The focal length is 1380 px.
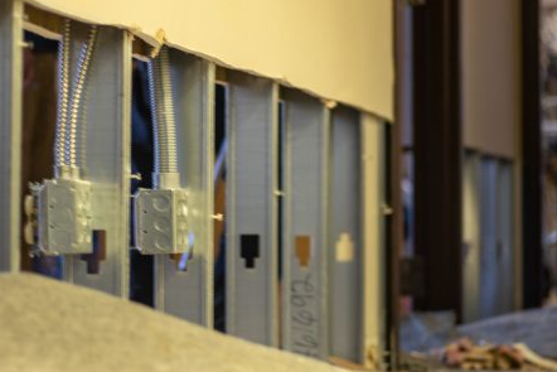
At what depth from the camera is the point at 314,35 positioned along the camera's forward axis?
11.3 feet

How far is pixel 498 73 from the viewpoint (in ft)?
20.2

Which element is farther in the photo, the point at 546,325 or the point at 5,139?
the point at 546,325

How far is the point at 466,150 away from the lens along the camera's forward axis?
5526mm

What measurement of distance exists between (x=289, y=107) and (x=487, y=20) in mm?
2605

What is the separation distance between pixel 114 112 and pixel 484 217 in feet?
12.2

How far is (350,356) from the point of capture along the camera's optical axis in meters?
3.76

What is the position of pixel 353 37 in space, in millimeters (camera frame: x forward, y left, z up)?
(3800, -206, 408)

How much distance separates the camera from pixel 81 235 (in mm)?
2300

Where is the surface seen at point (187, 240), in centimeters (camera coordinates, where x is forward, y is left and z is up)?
(273, 18, -11)

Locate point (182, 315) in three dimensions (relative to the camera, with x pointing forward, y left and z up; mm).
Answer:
(2822, 197, -265)

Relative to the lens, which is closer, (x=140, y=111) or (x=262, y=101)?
(x=262, y=101)

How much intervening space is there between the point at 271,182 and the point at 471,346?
1.32 metres

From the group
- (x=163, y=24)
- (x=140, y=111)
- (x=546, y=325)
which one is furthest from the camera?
(x=546, y=325)

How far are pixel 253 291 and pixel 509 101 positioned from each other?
3448 millimetres

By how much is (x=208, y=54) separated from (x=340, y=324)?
1228mm

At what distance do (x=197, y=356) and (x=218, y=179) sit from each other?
2.48 meters

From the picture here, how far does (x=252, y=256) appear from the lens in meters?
3.17

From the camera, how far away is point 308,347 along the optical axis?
11.4 feet

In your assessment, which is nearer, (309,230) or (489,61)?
(309,230)

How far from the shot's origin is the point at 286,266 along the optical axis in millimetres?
3500

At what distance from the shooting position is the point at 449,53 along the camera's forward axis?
5295 millimetres

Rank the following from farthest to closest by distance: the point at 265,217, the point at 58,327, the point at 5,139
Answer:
the point at 265,217 > the point at 5,139 > the point at 58,327
